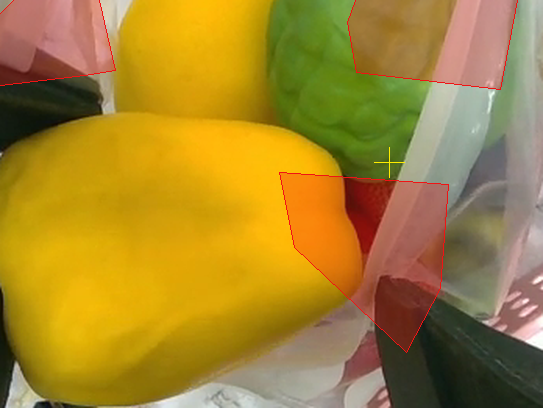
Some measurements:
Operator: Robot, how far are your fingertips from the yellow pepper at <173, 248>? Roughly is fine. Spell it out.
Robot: Twenty-three millimetres.
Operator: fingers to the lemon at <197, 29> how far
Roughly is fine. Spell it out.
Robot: Eighty-one millimetres.
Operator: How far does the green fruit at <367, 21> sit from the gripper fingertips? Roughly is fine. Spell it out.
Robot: Seventy-five millimetres.
